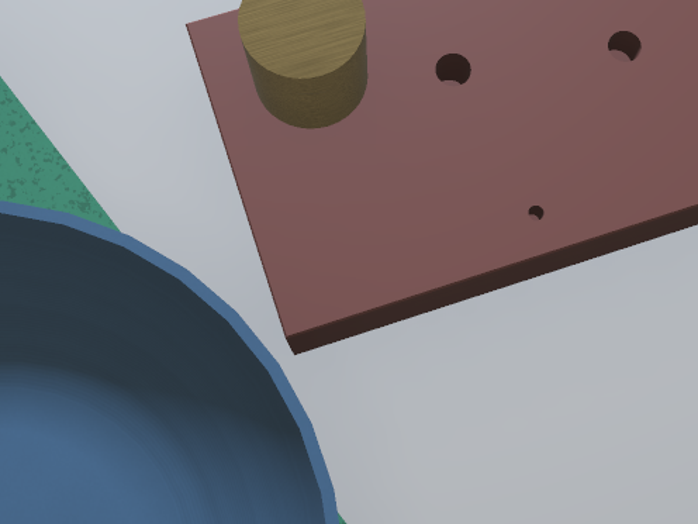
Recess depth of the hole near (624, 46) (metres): 0.01
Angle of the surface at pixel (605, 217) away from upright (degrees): 90
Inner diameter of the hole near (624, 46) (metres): 0.01
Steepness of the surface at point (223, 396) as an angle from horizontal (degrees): 41
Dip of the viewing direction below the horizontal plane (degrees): 74
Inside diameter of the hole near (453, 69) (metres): 0.01
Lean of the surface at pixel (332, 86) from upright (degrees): 0
